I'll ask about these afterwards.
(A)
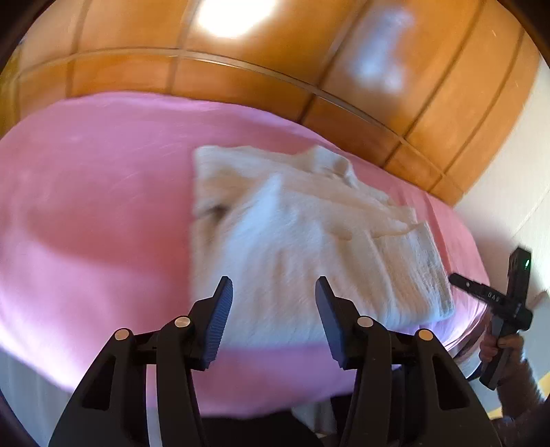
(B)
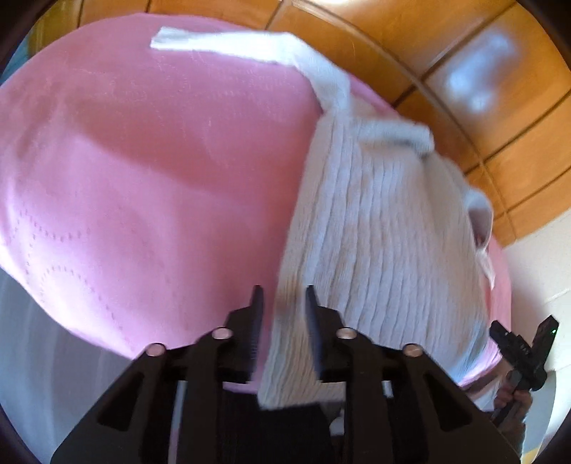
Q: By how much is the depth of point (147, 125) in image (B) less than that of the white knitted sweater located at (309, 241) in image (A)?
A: 3.4 inches.
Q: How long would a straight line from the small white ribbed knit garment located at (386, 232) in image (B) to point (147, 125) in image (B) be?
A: 9.3 inches.
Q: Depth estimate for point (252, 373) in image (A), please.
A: 6.0 inches.
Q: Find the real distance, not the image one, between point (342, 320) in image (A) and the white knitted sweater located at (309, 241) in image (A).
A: 6.2 inches.
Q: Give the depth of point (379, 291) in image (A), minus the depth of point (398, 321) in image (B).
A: 2.7 inches.
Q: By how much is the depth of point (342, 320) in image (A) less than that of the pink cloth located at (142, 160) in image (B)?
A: 2.2 inches.
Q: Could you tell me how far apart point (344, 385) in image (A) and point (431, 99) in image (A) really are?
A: 33.0 inches.
